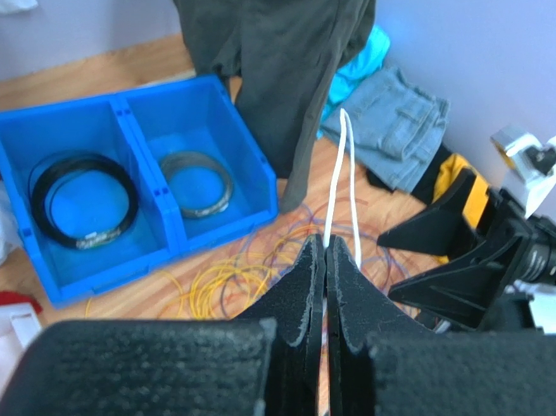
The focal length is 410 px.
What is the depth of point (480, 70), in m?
0.771
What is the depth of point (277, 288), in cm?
9.4
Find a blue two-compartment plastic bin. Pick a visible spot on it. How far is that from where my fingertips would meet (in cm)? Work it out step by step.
Where the fingertips would meet: at (326, 246), depth ≈ 14.9 cm
Blue two-compartment plastic bin: at (163, 122), depth ≈ 65.4 cm
Ahead = object depth - fingertip depth = 65.4 - 14.9 = 50.5 cm
Right of the fingertips ≈ -26.3 cm
Down from the fingertips ≈ -13.3 cm
Straight-line distance = √(ahead² + right² + down²) = √(50.5² + (-26.3)² + (-13.3)²) = 58.5 cm
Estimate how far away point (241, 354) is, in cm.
3.1
